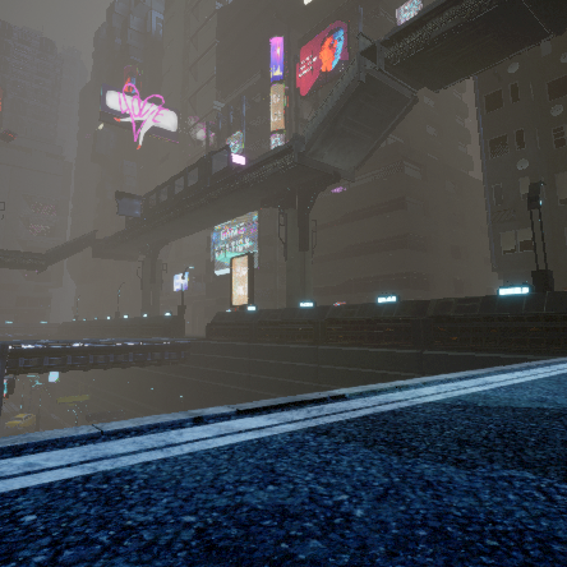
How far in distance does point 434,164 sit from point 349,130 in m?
13.6

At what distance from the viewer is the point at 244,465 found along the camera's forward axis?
7.90ft

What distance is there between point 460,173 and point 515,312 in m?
26.5

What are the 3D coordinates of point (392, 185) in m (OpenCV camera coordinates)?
(8.41, -7.67, 31.46)

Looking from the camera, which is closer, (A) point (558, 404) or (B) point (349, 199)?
(A) point (558, 404)

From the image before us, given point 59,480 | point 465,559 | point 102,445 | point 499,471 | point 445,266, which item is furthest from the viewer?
point 445,266

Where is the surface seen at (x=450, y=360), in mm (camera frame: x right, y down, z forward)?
(6425, 2920, 16287)

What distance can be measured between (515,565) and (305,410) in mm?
2624

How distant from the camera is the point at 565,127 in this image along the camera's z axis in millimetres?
23608

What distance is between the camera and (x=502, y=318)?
15455 mm

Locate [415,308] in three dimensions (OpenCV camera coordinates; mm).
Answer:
(5817, 1026, 18392)

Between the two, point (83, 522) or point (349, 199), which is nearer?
point (83, 522)

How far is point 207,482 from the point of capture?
2.15m

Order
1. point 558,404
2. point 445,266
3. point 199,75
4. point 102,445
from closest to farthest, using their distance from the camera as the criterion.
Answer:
point 102,445 < point 558,404 < point 445,266 < point 199,75

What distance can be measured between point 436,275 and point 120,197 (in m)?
31.4

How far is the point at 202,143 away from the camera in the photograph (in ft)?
214

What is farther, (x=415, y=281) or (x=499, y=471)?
(x=415, y=281)

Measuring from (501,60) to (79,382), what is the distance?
56550 millimetres

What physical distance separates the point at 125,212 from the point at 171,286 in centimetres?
2902

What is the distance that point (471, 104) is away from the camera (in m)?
72.8

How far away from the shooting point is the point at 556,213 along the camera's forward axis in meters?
23.7

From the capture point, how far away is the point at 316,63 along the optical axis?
36359mm

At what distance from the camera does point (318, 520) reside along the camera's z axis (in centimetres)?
174
